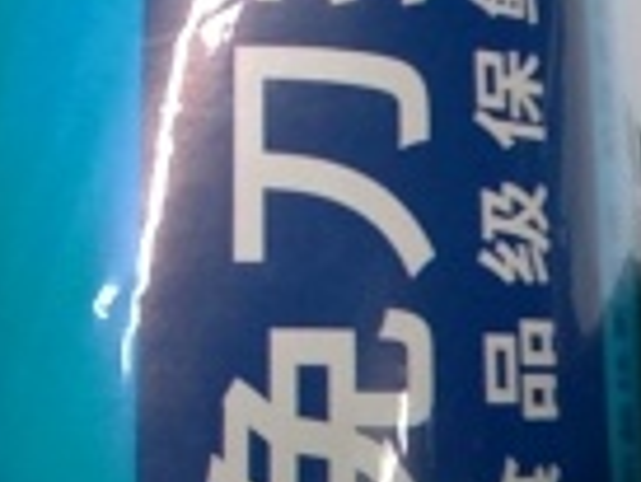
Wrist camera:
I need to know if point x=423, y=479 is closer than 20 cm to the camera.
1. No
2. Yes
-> 2. Yes
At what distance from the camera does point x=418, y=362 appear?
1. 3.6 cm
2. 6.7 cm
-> 2. 6.7 cm
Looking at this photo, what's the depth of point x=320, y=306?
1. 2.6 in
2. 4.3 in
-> 1. 2.6 in
